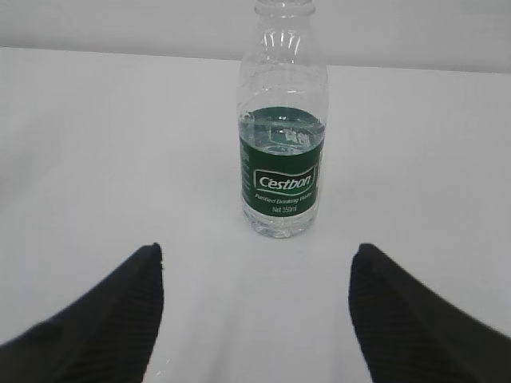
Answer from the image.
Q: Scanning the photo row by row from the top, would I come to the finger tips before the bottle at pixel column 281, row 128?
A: No
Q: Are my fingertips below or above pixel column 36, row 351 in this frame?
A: Above
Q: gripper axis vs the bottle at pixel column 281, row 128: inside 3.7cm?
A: Yes
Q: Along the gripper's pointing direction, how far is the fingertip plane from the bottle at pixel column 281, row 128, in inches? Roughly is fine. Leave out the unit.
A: 5
